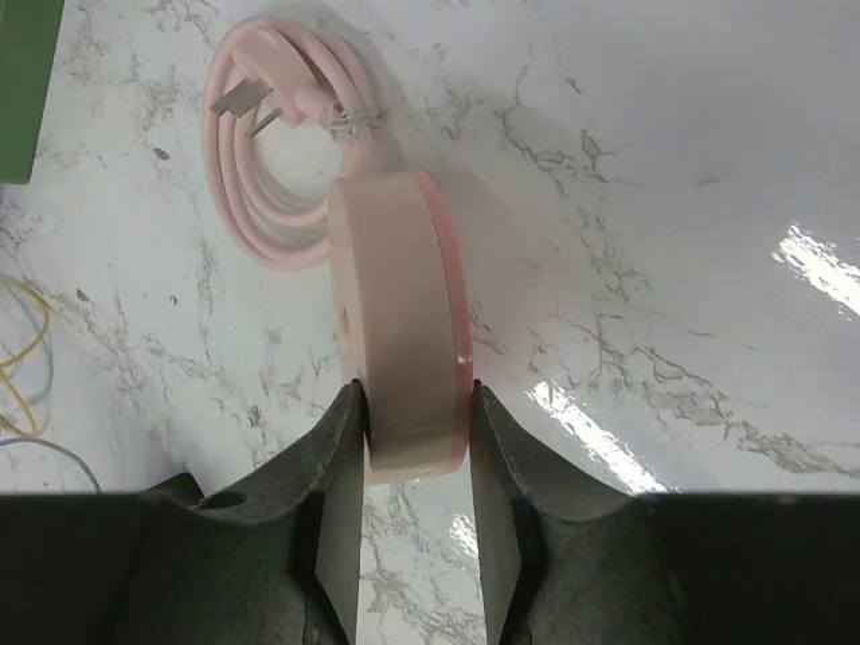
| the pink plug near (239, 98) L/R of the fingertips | Left. |
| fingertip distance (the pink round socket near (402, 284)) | 1.3 in. |
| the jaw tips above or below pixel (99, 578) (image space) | Above. |
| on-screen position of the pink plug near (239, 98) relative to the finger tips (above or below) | Above. |
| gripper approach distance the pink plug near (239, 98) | 5.4 in. |
